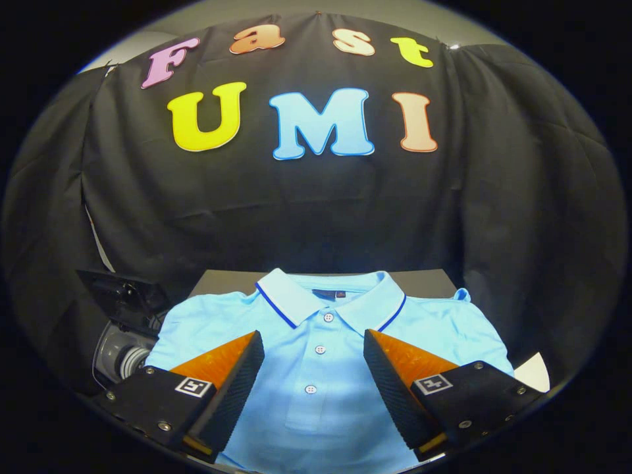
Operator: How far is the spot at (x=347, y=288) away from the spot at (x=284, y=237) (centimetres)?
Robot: It comes to 61.3 centimetres.
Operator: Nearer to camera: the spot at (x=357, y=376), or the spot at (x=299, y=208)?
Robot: The spot at (x=357, y=376) is the nearer one.
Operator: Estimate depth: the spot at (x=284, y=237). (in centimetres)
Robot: It's about 84.1 centimetres away.
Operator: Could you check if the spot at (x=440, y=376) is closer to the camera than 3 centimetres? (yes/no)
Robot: No
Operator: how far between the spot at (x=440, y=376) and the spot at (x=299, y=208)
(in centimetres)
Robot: Looks like 76.4 centimetres.
